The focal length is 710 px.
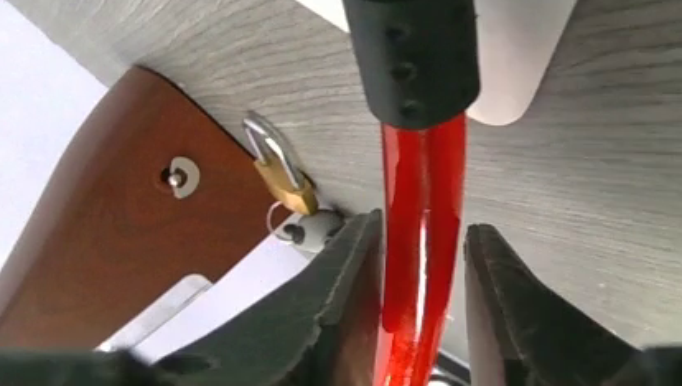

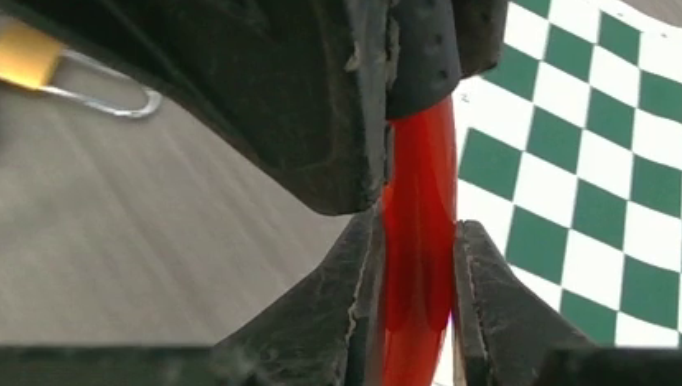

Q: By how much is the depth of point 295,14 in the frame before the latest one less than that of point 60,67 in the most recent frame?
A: 184 millimetres
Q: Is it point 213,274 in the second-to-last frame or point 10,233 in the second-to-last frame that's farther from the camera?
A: point 10,233 in the second-to-last frame
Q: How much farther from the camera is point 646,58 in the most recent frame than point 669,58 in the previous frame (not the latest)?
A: 394 millimetres
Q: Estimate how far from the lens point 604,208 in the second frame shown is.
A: 411 millimetres
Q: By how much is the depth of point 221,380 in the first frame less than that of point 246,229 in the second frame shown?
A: 275 millimetres
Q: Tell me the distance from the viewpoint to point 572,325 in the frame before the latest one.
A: 86 millimetres
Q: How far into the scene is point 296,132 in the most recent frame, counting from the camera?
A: 90 millimetres
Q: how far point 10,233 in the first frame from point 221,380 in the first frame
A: 674 millimetres
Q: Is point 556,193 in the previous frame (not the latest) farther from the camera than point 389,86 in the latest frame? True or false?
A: true
